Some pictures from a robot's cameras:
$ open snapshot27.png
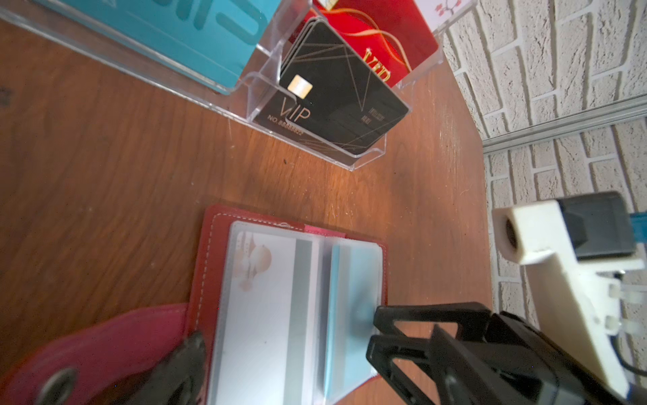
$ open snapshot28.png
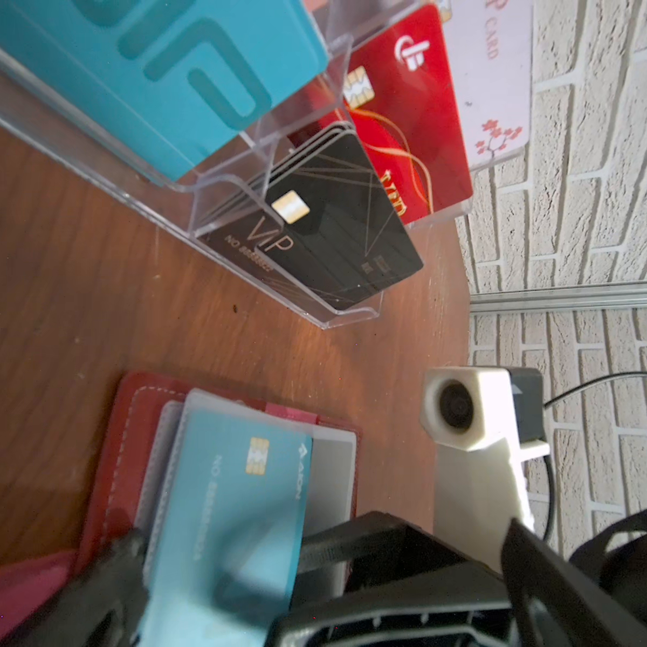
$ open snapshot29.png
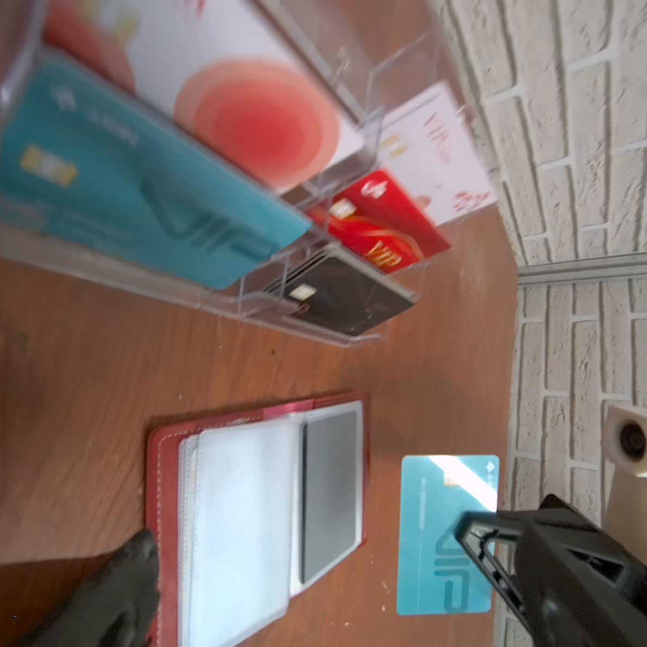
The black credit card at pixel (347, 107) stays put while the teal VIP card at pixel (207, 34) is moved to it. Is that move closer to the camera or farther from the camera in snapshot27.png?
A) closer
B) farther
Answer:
B)
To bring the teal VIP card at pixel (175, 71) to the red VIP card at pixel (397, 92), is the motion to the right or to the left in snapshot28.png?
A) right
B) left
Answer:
A)
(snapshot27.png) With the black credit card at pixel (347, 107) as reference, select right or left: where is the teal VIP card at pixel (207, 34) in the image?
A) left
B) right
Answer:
A)
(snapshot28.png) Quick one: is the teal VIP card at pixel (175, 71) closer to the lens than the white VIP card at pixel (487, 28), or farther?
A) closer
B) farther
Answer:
A)
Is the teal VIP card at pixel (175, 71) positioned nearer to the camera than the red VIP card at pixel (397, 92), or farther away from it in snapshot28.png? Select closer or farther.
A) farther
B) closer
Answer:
B)
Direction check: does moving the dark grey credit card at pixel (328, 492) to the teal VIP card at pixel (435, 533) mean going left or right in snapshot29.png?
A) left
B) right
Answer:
B)
